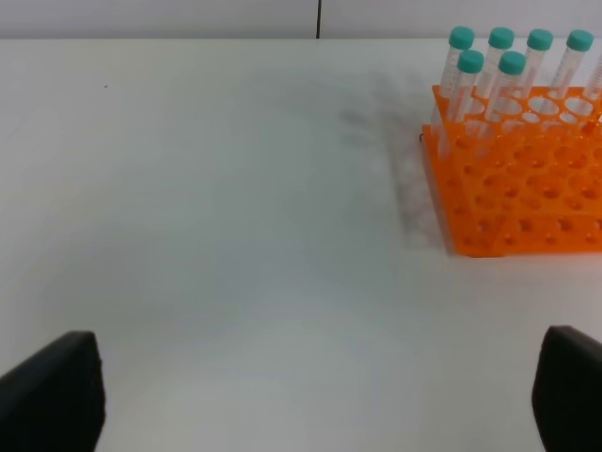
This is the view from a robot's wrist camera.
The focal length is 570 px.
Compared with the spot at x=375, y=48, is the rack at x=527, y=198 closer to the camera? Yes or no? yes
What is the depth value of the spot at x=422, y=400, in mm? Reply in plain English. In camera coordinates, the spot at x=422, y=400 has a depth of 406 mm.
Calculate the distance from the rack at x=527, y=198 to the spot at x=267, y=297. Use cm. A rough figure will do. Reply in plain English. A string stretched from the rack at x=527, y=198 to the spot at x=267, y=297 would measure 23 cm.
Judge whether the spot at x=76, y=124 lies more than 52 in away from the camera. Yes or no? no
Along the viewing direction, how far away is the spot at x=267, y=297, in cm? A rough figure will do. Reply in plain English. The camera is separated from the spot at x=267, y=297 by 45 cm.
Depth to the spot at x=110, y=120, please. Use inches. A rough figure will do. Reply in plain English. The distance from the camera to the spot at x=110, y=120 is 23 in.
